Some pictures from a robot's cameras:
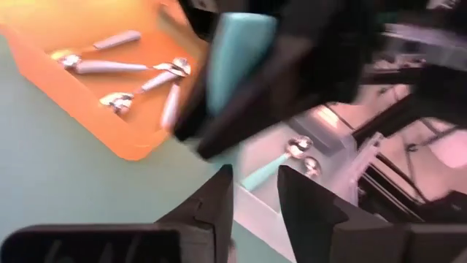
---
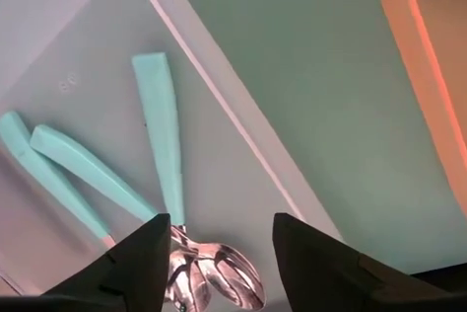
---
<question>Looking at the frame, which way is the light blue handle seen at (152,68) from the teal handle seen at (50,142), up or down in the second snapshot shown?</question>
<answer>Up.</answer>
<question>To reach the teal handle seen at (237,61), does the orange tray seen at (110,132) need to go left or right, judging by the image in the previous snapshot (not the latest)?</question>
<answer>Right.</answer>
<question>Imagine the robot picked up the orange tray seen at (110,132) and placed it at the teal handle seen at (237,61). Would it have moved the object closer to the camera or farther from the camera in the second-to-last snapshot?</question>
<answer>Closer.</answer>
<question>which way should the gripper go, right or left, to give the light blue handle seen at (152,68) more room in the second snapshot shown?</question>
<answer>Right.</answer>
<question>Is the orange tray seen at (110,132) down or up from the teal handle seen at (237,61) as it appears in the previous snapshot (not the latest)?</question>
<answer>Down.</answer>
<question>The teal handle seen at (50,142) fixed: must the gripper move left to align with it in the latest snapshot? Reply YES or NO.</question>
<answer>YES.</answer>
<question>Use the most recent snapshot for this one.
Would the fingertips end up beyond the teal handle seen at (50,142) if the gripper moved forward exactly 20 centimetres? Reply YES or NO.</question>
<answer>YES.</answer>
